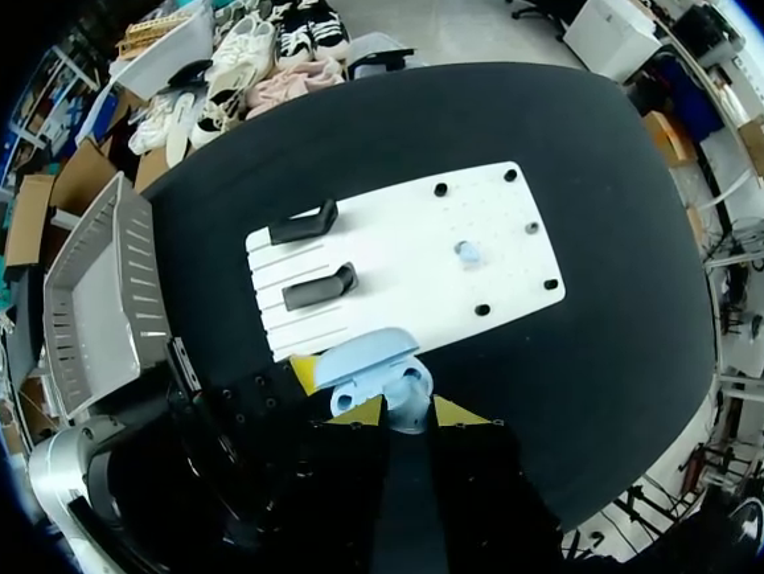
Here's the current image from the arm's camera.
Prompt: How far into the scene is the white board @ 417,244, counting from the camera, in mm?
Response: roughly 255 mm

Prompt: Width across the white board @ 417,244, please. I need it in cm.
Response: roughly 16.1 cm

